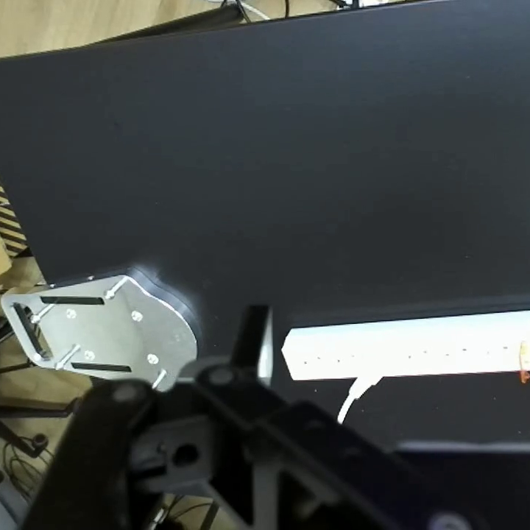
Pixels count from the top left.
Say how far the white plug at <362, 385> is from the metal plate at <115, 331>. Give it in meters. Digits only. 0.339
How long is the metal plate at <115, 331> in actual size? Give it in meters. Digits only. 0.279
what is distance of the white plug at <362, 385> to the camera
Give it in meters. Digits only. 0.602
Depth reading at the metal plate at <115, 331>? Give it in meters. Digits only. 0.715
